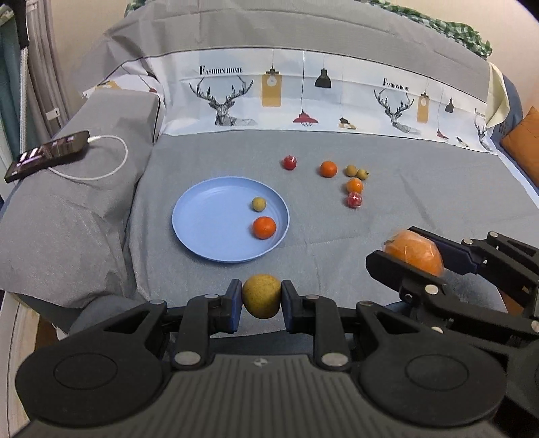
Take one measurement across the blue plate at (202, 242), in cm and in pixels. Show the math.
Physical size ≈ 19.9 cm
Opposite edges: (171, 220), (290, 220)
Apparent size = 290 − 171 = 119 px
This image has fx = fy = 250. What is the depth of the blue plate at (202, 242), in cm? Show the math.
Distance from the camera = focal length × physical size / apparent size = 250 × 19.9 / 119 = 41.8 cm
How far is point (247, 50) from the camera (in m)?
0.61
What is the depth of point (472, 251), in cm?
11.6
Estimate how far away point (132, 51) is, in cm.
53.0
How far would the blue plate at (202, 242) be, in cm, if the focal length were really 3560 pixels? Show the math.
Distance from the camera = focal length × physical size / apparent size = 3560 × 19.9 / 119 = 595.3 cm
